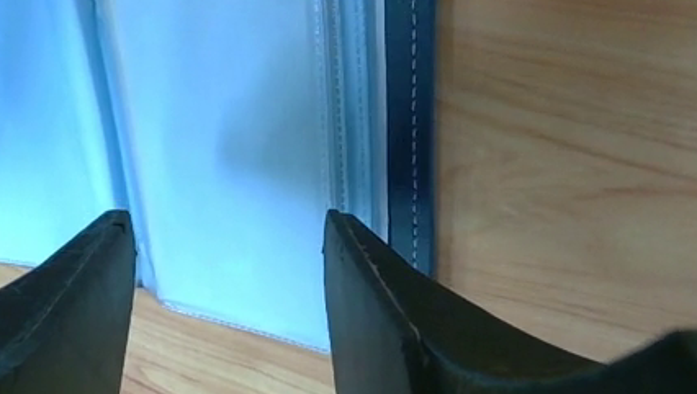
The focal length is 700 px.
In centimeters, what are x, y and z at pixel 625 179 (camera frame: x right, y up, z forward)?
(5.1, 0.4, 14.4)

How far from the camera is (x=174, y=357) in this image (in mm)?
221

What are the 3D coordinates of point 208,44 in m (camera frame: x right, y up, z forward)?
(-0.030, 0.033, 0.147)

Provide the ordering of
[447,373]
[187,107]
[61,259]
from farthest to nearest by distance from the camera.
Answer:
[187,107], [61,259], [447,373]

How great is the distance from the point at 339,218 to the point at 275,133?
2.7 centimetres

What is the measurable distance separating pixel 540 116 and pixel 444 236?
36 millimetres

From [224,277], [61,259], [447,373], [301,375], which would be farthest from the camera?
[301,375]

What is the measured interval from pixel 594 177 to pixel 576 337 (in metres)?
0.04

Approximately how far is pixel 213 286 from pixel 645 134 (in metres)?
0.10

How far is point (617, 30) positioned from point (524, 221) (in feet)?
0.14

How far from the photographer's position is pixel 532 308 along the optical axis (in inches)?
6.50

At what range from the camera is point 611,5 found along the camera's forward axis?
0.425 ft

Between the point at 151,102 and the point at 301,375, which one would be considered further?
the point at 301,375

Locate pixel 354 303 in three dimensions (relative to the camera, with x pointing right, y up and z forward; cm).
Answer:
(0.0, -1.6, 11.2)

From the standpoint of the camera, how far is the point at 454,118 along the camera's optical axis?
14.9cm

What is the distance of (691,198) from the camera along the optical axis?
0.14 m

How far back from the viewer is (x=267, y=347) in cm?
20.3

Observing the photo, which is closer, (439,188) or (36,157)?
(439,188)

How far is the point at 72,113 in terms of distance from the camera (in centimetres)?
17.3

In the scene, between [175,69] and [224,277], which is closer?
[175,69]

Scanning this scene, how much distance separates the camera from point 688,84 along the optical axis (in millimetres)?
132

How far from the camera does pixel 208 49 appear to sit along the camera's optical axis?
14.8 cm

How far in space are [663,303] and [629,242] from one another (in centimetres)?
1.5
